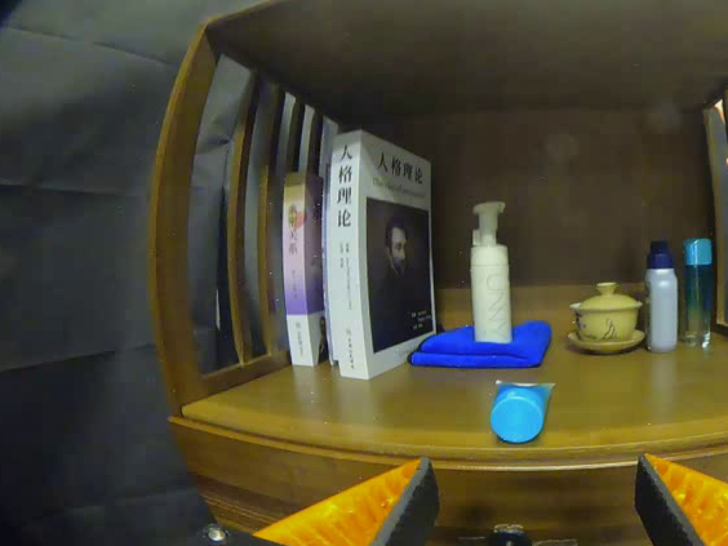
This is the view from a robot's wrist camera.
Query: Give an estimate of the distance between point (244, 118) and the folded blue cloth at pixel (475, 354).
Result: around 37.0 cm
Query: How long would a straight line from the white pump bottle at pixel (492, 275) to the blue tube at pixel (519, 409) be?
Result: around 25.8 cm
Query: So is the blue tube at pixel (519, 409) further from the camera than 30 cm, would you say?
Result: no
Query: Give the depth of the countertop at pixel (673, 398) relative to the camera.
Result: around 23.3 cm
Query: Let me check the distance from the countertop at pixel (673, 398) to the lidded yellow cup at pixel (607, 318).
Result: around 15.9 cm
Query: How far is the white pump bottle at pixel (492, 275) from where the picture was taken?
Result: around 45.2 cm
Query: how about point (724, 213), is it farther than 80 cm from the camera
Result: no
